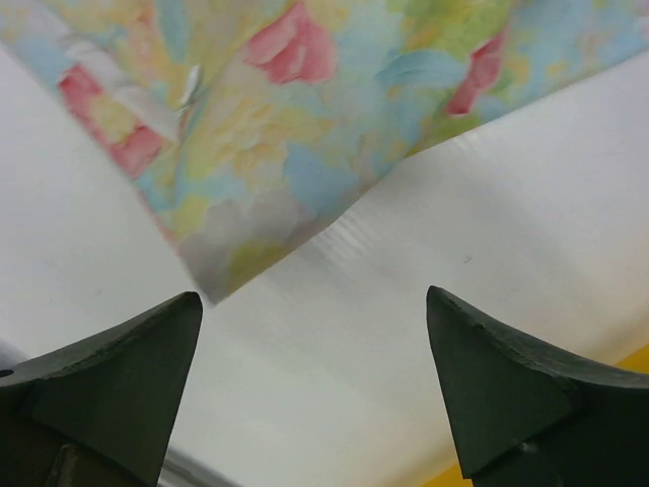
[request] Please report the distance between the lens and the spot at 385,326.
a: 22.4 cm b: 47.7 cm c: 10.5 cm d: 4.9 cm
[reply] a
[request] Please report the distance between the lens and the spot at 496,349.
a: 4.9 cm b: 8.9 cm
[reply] b
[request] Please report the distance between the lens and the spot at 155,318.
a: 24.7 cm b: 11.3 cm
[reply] b
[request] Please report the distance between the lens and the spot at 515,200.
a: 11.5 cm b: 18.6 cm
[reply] b
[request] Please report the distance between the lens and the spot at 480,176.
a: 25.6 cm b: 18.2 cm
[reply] b
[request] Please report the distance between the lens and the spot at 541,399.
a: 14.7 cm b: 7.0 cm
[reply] b
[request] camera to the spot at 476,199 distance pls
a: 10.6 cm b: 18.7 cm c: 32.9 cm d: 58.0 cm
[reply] b
